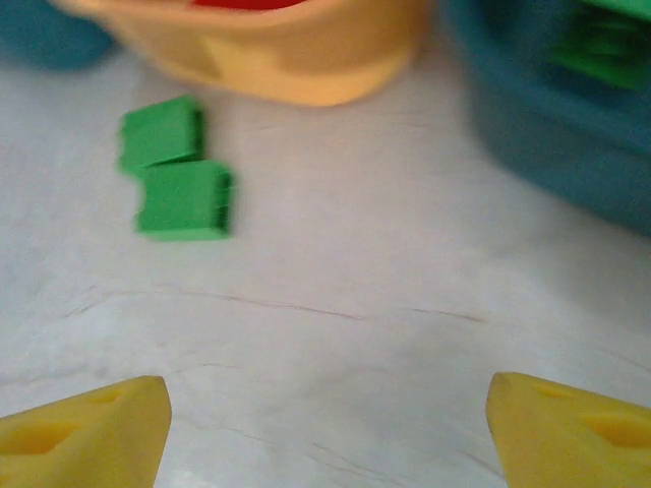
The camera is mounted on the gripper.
<question>How wide is the green brick at pixel (x=186, y=207), so I know how far to open the claw (inches)?</question>
<answer>1.5 inches</answer>
<question>Which is closer to the camera if you compare the orange bin and the green brick at pixel (x=186, y=207)?</question>
<answer>the orange bin</answer>
